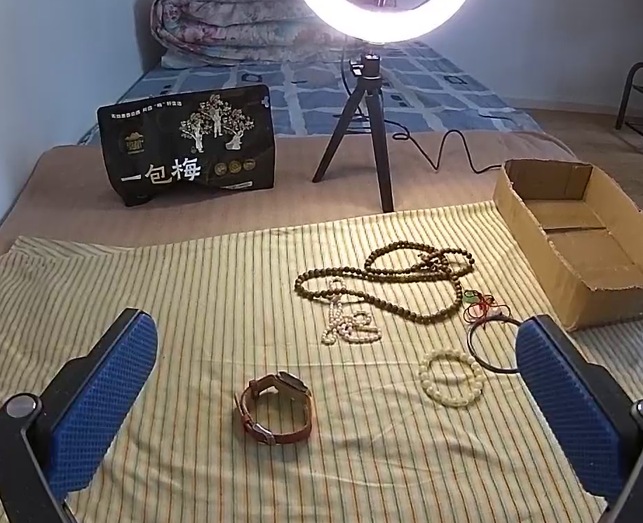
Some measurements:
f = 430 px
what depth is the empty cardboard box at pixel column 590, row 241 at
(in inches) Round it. About 19 inches.
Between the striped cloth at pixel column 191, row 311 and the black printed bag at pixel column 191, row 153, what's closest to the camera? The striped cloth.
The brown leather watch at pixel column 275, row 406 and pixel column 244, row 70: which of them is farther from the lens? Pixel column 244, row 70.
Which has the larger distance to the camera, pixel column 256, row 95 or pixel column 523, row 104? Pixel column 523, row 104.
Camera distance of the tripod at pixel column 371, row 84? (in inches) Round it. About 20 inches.
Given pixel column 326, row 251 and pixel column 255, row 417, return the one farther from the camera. Pixel column 326, row 251.
